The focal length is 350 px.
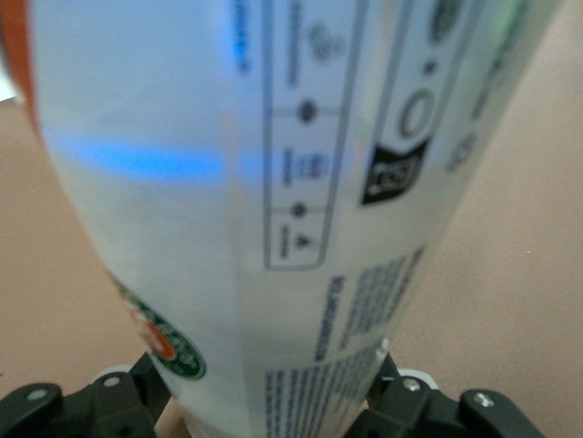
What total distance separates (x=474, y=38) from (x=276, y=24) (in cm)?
2.6

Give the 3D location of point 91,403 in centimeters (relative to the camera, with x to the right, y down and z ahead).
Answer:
(-5.9, 5.2, 10.1)

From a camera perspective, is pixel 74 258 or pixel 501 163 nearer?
pixel 74 258

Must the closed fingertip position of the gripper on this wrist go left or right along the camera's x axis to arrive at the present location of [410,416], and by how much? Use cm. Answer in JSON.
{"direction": "right", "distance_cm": 4.1}

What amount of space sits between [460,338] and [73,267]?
0.235m

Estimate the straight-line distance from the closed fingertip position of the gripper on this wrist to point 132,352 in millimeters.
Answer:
76

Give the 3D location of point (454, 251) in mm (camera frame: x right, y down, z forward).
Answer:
(109, 19, 239)

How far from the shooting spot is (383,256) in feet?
0.205

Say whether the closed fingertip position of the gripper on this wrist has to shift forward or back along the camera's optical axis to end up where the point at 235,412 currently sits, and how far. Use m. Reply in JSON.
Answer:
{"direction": "back", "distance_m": 0.074}

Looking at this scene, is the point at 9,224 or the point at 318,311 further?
the point at 9,224

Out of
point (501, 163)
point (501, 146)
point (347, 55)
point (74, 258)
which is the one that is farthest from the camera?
point (501, 146)

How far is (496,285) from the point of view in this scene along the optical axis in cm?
21.8

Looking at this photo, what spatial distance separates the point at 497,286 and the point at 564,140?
0.227 m

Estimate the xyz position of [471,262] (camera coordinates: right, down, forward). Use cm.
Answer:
(11.7, 2.6, 23.2)

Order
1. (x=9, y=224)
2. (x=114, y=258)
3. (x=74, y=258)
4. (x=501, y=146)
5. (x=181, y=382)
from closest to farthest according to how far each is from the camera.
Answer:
(x=114, y=258), (x=181, y=382), (x=74, y=258), (x=9, y=224), (x=501, y=146)

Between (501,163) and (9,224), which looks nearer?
(9,224)

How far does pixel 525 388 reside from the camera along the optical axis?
0.173 m

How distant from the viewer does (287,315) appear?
0.064m

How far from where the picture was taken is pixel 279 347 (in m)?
0.069

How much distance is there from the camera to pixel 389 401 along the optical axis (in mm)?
102

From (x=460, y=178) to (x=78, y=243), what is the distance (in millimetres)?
247

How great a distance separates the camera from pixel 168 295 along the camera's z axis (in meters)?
0.064

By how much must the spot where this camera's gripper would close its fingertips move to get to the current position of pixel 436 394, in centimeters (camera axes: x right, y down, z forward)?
(5.5, -0.8, -5.3)

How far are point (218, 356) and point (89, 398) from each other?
0.060 metres

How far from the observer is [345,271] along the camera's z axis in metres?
0.061

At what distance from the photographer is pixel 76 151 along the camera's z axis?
5.0 centimetres
